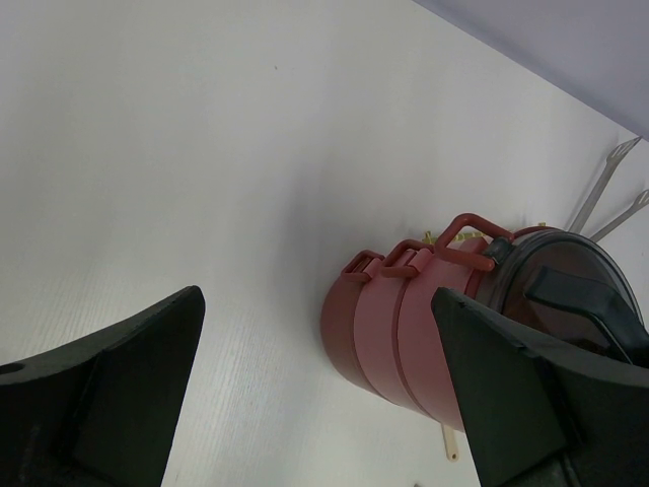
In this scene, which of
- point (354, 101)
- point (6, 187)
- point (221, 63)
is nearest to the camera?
point (6, 187)

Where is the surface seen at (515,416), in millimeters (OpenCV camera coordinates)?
(43, 39, 90)

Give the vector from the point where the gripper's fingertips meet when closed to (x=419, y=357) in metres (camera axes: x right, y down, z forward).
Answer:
(0.063, 0.054, 0.111)

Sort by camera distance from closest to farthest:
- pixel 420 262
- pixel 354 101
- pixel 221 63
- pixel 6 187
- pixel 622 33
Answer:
1. pixel 420 262
2. pixel 6 187
3. pixel 221 63
4. pixel 354 101
5. pixel 622 33

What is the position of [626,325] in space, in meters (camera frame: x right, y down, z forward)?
(0.154, 0.040, 0.200)

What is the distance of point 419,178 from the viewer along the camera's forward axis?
1.666 feet

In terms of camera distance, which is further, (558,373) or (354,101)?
(354,101)

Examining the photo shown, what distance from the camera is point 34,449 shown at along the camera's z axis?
6.4 cm

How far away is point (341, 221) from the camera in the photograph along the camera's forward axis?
1.505 ft

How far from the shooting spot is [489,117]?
22.31 inches

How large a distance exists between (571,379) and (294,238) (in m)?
0.38

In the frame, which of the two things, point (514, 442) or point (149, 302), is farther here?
point (149, 302)

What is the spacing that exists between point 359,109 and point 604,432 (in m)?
0.47

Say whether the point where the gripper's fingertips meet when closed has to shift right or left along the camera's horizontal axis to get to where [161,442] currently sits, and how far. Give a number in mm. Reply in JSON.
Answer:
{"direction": "left", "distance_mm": 45}

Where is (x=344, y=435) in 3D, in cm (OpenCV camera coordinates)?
(2.0, 20.6, 43.0)

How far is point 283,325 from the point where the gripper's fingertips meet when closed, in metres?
0.28

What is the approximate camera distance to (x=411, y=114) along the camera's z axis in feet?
1.69

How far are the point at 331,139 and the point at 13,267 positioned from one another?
33.7 cm

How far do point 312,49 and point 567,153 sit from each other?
0.44 metres

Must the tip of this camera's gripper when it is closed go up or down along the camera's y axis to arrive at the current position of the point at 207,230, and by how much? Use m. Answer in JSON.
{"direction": "up", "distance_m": 0.036}

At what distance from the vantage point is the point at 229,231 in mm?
410

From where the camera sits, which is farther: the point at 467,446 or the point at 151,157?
the point at 467,446

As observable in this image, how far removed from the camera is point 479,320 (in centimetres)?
11.1

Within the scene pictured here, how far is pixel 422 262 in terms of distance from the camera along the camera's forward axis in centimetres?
28.5

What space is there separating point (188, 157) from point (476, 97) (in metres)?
0.41

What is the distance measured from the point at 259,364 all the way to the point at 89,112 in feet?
0.97

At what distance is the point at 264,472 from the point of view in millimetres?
394
